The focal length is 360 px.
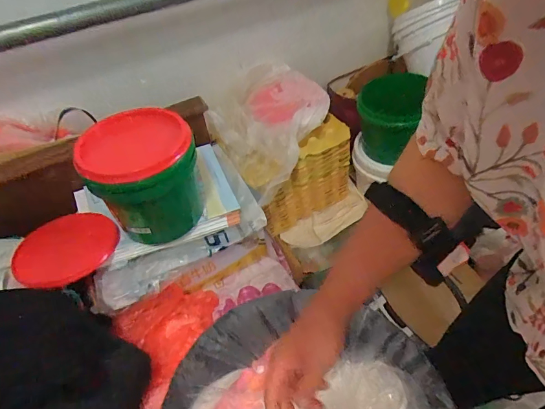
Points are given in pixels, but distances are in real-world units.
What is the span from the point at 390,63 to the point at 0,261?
3.843 feet

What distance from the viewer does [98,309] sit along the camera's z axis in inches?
25.86

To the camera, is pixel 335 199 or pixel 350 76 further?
pixel 350 76

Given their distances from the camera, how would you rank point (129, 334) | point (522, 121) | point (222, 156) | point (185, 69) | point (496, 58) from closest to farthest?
1. point (496, 58)
2. point (522, 121)
3. point (129, 334)
4. point (222, 156)
5. point (185, 69)

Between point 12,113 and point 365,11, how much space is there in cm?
94.9

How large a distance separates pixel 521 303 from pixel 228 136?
2.219 ft

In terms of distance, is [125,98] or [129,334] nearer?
[129,334]

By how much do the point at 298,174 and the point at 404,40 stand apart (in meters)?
0.568

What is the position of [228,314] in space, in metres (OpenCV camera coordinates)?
(-0.068, 0.168, 0.553)

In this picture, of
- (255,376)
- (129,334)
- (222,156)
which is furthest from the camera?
(222,156)

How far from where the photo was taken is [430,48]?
1.009 metres

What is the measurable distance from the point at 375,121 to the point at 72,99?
0.720 meters

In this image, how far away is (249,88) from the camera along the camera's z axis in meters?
0.979

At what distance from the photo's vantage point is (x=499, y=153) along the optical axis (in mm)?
272

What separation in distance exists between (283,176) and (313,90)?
0.285m

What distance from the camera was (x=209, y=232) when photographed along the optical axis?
73.7cm

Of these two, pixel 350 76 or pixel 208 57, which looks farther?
pixel 350 76

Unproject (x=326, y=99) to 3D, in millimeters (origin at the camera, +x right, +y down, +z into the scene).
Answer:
(137, -267, 919)

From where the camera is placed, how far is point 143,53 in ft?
2.835

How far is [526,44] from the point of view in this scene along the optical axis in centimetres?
21.8

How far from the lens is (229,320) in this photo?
54.8 centimetres

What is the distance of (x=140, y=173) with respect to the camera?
1.789ft

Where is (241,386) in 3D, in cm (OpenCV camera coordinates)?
(-4.4, 25.7, 51.2)
